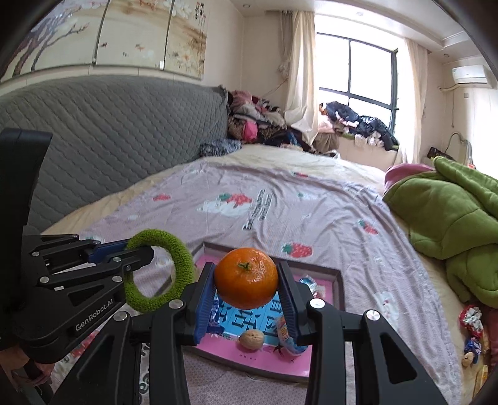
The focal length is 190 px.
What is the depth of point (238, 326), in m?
0.263
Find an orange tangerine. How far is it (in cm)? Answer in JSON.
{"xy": [245, 277], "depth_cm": 9.7}
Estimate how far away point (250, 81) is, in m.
2.254
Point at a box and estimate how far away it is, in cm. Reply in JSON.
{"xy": [337, 280], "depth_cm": 33.3}
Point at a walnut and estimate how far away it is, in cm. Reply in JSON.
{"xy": [251, 339], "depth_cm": 22.1}
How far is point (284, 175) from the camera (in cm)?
86.4
